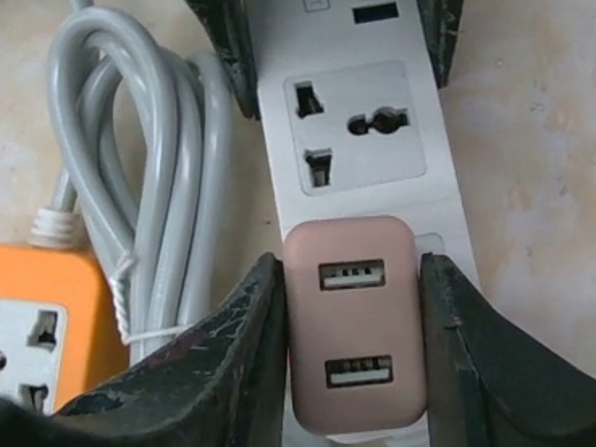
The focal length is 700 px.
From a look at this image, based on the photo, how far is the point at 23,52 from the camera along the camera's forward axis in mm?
239

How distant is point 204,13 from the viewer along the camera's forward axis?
0.540 feet

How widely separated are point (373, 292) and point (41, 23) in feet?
0.57

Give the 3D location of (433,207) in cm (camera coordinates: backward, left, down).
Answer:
(-18.2, -3.6, -0.4)

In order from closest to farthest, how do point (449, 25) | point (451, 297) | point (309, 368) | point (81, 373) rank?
point (309, 368) → point (451, 297) → point (449, 25) → point (81, 373)

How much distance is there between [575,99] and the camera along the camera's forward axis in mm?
215

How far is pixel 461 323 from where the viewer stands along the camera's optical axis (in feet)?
0.33

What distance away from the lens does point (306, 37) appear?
192 millimetres

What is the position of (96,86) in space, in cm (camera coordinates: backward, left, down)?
(-20.0, 5.5, -3.8)

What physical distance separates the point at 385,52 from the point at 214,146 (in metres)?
0.05

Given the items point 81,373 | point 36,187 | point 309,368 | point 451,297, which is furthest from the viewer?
point 36,187

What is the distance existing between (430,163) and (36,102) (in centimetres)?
13.4

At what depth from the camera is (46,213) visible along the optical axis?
0.22 meters

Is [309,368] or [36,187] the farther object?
[36,187]

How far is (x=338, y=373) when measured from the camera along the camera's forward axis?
3.40 inches

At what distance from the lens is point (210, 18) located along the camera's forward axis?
0.546 feet

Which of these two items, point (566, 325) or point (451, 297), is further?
point (566, 325)

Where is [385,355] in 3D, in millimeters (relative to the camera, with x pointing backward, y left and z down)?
(-91, -12, 17)

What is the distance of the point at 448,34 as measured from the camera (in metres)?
0.18

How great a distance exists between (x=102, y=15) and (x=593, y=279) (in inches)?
6.40

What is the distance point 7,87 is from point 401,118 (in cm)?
13.4

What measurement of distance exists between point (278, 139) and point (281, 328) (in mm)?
78

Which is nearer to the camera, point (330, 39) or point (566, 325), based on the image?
point (330, 39)
